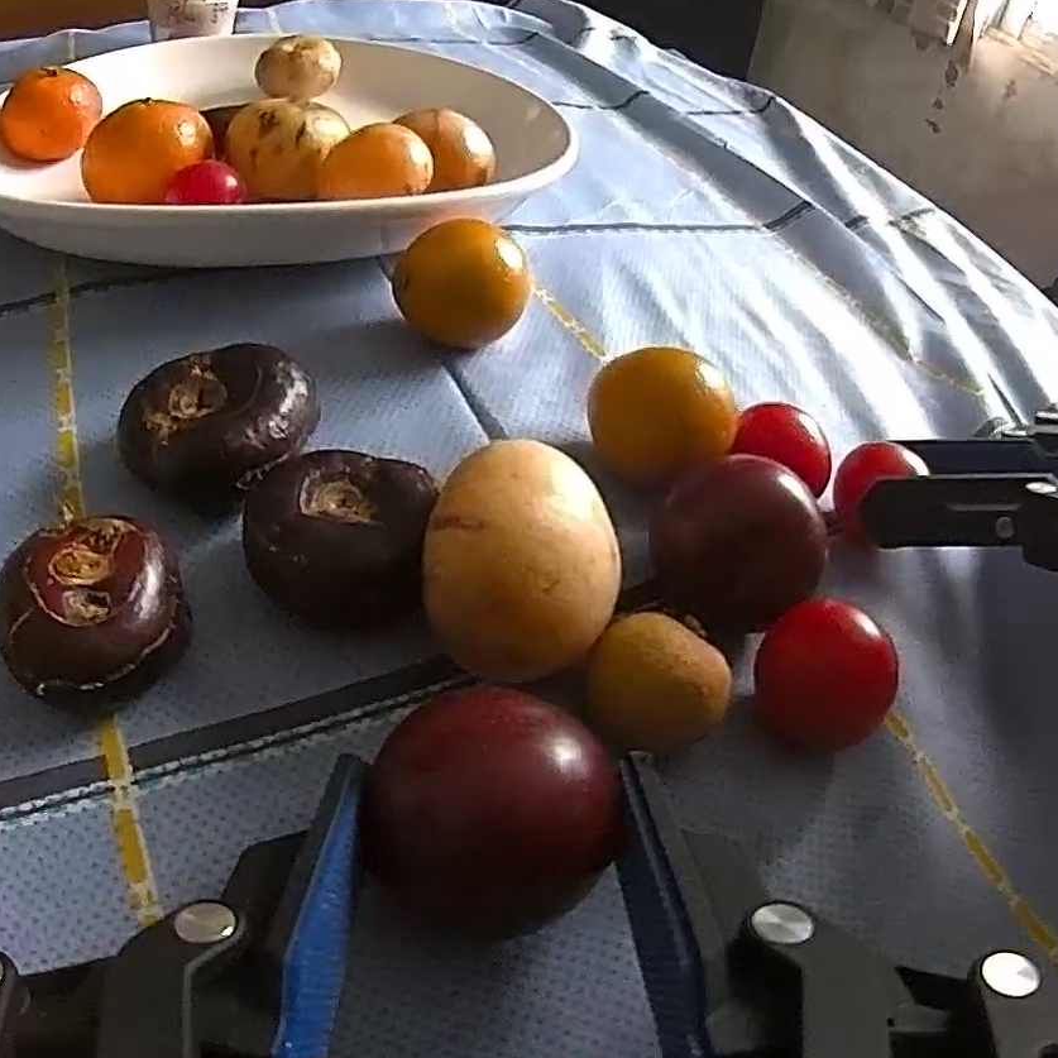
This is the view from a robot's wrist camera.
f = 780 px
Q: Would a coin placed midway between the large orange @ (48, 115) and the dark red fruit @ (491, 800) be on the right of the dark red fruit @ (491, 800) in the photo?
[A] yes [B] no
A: [B] no
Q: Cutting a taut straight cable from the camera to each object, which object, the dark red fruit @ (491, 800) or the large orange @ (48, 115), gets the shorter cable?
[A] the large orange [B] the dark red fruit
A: [B] the dark red fruit
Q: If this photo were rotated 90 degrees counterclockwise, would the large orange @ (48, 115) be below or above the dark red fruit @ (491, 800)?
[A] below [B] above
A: [A] below
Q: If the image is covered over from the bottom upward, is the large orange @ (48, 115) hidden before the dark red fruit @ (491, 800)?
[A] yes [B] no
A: [B] no
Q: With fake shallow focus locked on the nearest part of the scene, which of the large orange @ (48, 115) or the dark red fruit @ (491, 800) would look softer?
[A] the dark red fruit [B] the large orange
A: [B] the large orange
